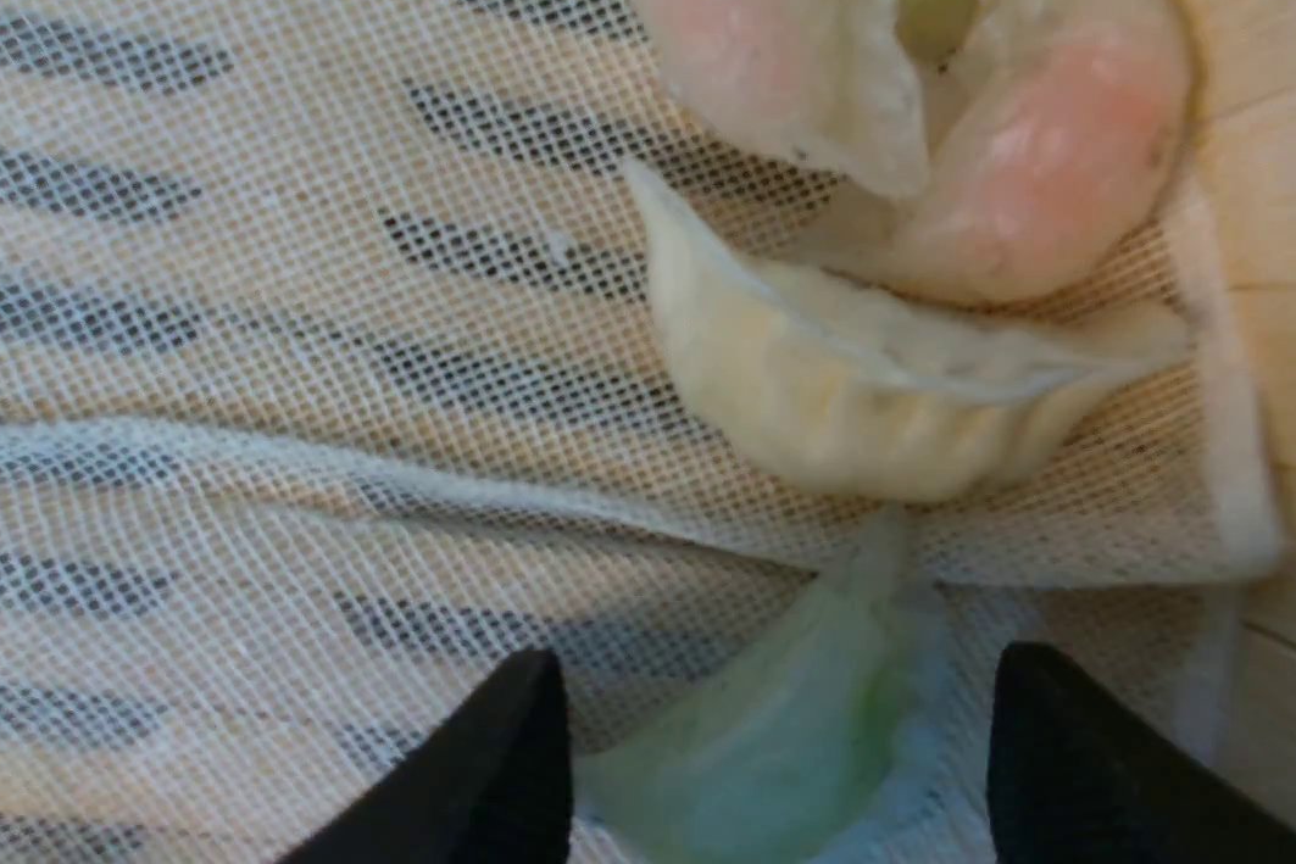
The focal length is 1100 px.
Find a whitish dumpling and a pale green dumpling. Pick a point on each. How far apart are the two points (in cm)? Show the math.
Whitish dumpling: pixel (789, 70), depth ≈ 10.8 cm
Pale green dumpling: pixel (778, 768), depth ≈ 11.4 cm
Gap in the image plane ≈ 7.0 cm
Depth gap = 11.4 − 10.8 = 0.6 cm
Straight-line distance = √(gap in the image plane² + depth gap²) = √(7.0² + 0.6²) = 7.0 cm
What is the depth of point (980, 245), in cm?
11.4
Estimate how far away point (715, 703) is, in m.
0.117
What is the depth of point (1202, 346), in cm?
12.3
